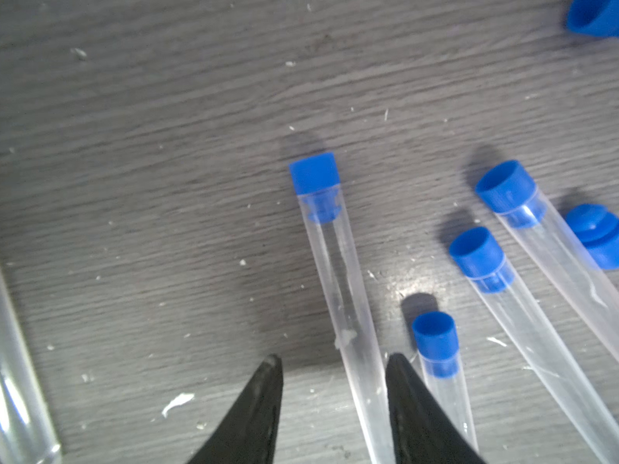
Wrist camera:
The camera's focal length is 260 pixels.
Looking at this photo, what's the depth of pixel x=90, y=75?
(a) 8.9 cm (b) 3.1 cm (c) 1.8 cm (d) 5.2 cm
(a) 8.9 cm
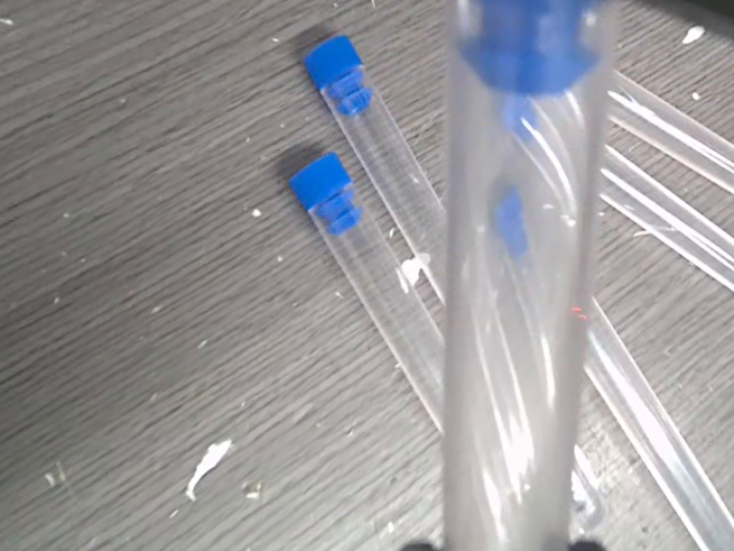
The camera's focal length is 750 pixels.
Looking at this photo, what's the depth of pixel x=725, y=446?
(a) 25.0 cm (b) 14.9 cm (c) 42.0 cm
(a) 25.0 cm
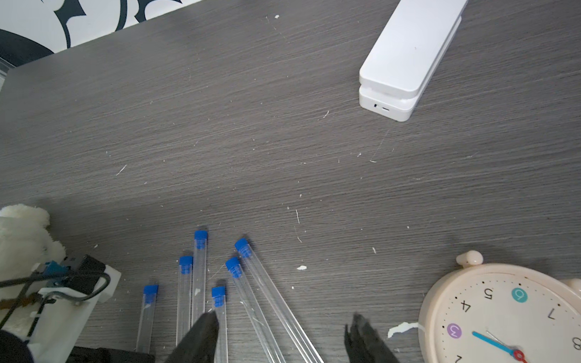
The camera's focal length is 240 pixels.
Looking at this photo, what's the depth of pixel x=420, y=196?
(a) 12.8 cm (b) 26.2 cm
(b) 26.2 cm
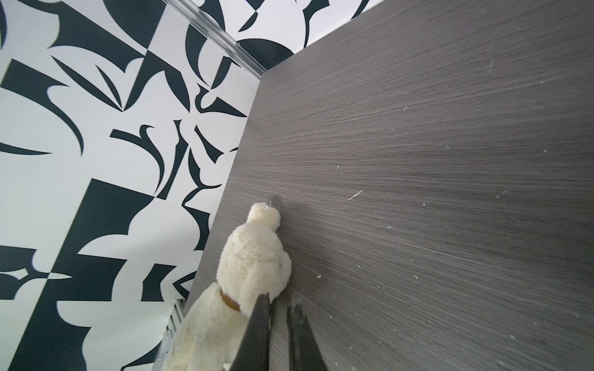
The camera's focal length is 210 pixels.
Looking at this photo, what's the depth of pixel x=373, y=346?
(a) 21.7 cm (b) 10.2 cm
(a) 21.7 cm
